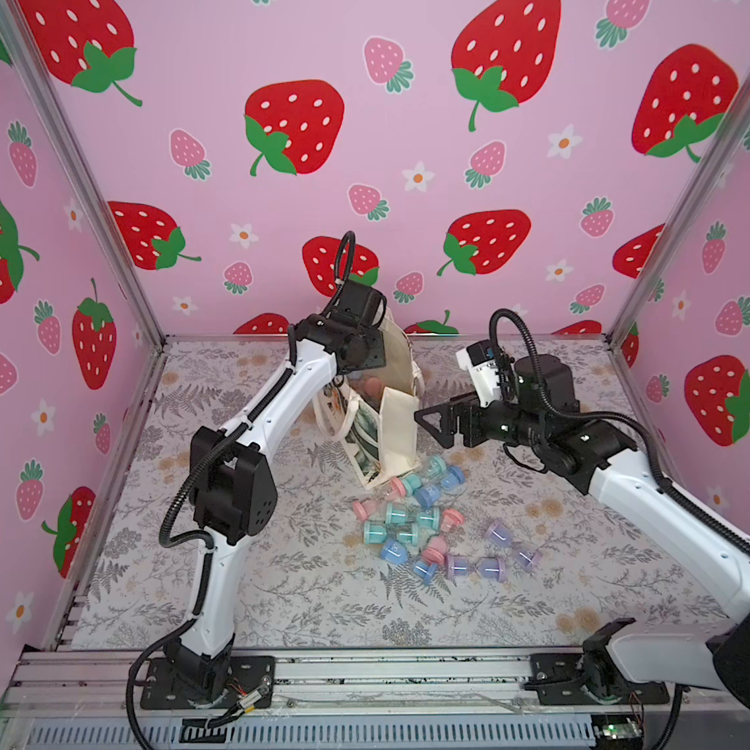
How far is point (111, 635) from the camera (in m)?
0.801
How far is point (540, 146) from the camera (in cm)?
91.2
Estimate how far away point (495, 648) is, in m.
0.791
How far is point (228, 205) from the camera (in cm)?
100.5
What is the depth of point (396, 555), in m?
0.858
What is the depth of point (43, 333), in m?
0.833
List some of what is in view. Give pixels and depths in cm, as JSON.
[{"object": "left aluminium corner post", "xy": [46, 92], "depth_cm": 79.9}, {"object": "purple hourglass right cluster", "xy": [499, 533], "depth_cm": 88.2}]
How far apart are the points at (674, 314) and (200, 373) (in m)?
1.082
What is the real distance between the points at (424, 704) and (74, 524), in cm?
71.1
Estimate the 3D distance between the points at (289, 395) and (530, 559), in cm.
54.4
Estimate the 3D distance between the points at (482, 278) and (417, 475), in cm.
50.0
